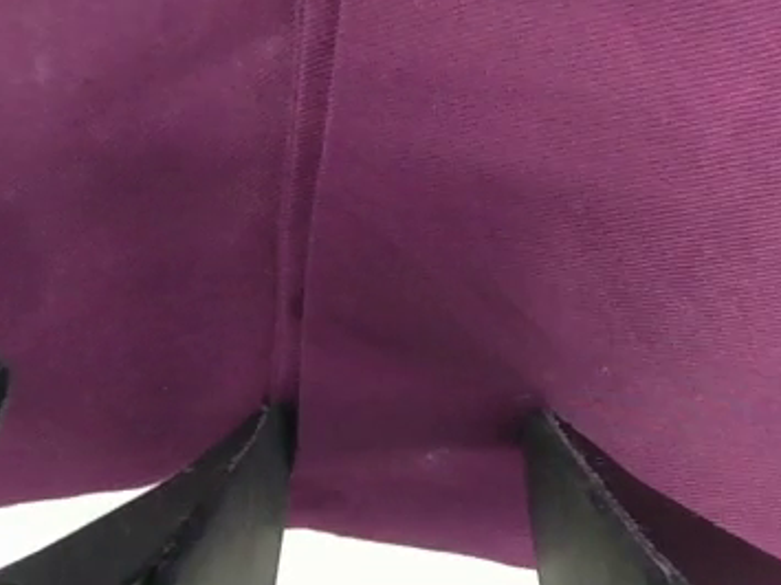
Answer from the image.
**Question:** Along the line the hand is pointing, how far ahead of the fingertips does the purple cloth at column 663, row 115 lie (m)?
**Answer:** 0.014 m

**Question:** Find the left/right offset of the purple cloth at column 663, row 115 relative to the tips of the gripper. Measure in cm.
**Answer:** right 3.5 cm

